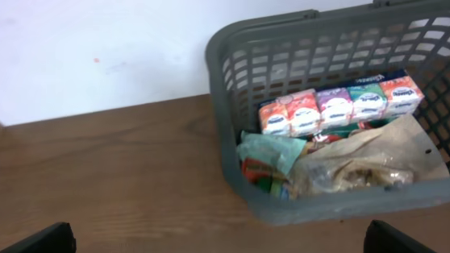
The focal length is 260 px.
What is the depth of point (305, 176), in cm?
44.4
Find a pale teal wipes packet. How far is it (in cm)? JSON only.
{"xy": [273, 149], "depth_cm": 50.0}
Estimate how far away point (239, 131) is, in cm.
55.9
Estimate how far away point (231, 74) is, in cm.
44.2
